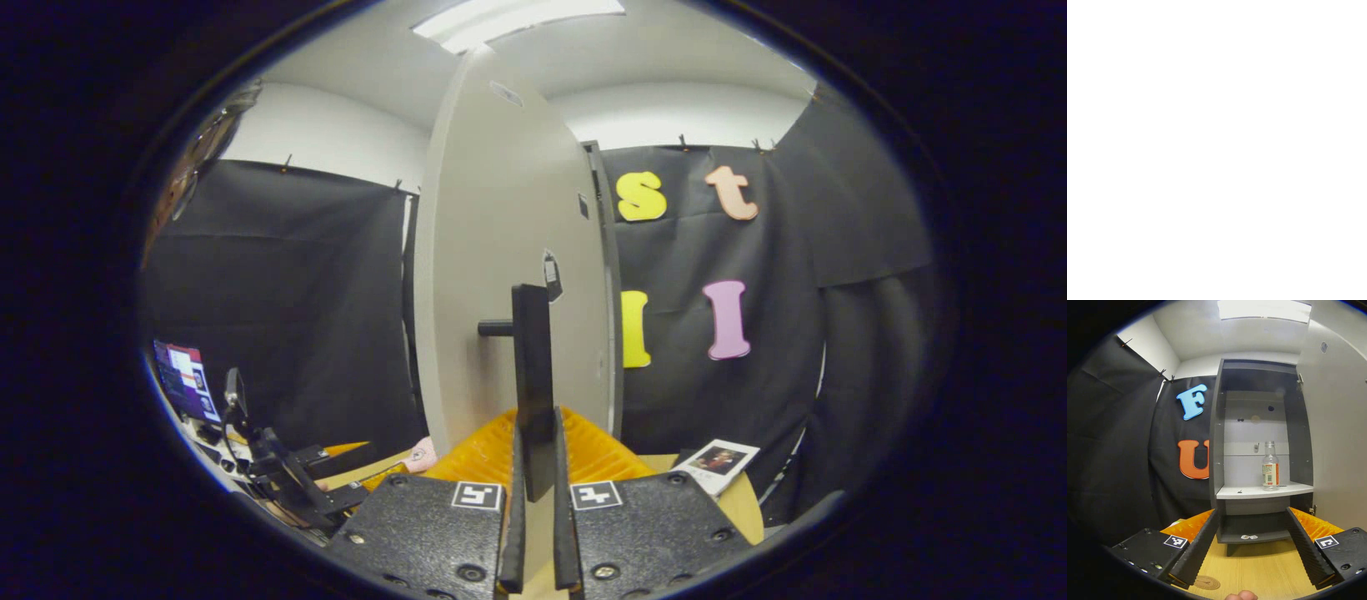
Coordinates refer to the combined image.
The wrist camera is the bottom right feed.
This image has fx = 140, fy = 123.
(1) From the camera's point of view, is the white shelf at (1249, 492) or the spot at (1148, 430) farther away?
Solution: It's the spot at (1148, 430).
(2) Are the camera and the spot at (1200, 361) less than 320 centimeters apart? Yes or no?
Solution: yes
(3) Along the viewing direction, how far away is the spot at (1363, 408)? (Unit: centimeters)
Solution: Approximately 13.2 centimeters.
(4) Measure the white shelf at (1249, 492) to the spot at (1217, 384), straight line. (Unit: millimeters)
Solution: roughly 446 millimeters
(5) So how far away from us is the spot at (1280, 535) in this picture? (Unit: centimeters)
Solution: Around 31.4 centimeters.
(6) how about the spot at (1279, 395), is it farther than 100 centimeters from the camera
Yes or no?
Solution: no
